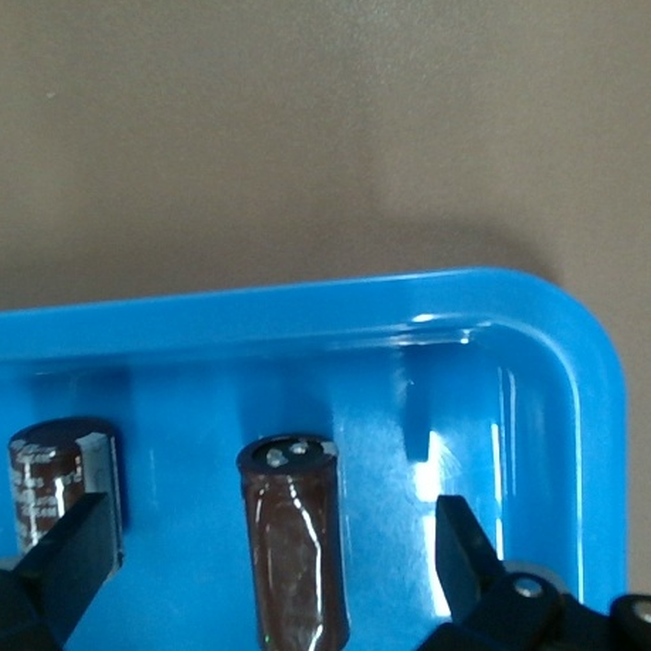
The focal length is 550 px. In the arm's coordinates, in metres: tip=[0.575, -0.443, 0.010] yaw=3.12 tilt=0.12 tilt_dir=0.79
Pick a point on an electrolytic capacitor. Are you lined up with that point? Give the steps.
Electrolytic capacitor: pixel (299, 545)
Spot straight below the gripper: (273, 524)
Error right in the image ≈ 0.010 m
Error up in the image ≈ 0.003 m
Image right, in the arm's axes = (cos(yaw), sin(yaw)) = (cos(3.12), sin(3.12)) = (-1.000, 0.022)
Image up, in the arm's axes = (-sin(yaw), cos(yaw)) = (-0.022, -1.000)
Move = error right × image right + error up × image up = 0.010 × (-1.000, 0.022) + 0.003 × (-0.022, -1.000) = (-0.010, -0.003) m
Goal = tip + move = (0.575, -0.443) + (-0.010, -0.003) = (0.565, -0.446) m
Length of the move = √((-0.010)² + (-0.003)²) = 0.010 m
Lined up (within 0.02 m)? 0.010 < 0.02, so yes
